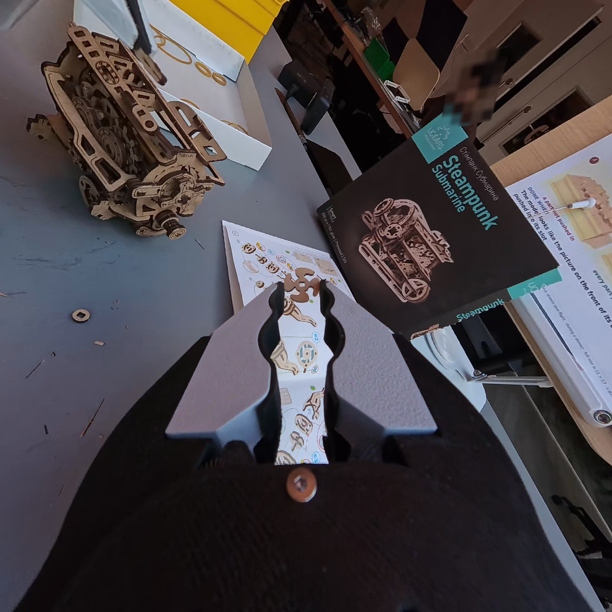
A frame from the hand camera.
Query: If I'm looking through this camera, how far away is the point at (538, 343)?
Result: Roughly 25.6cm from the viewpoint.
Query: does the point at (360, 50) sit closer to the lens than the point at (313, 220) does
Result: No.
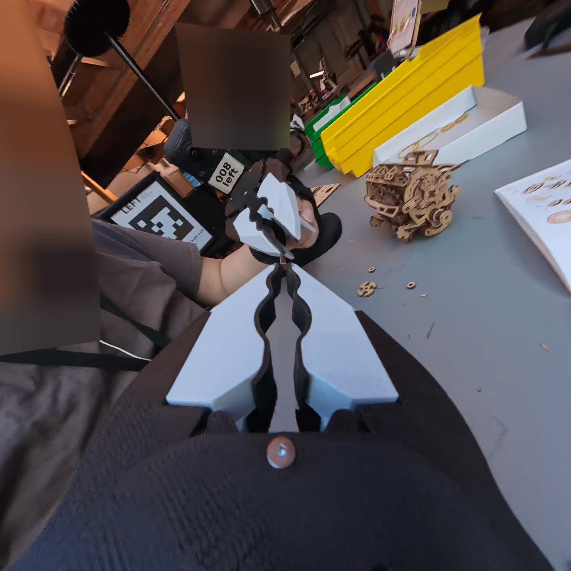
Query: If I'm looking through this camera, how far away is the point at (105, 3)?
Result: Roughly 124.8cm from the viewpoint.
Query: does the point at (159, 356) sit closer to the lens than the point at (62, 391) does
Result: Yes.
